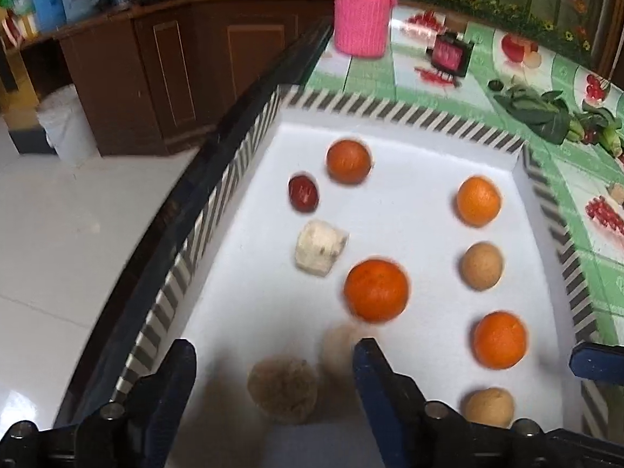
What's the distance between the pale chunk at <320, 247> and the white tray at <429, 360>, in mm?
80

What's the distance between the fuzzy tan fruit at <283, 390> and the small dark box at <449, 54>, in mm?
472

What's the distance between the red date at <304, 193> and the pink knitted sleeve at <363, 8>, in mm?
323

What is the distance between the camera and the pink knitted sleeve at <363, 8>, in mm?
328

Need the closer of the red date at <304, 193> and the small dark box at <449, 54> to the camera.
red date

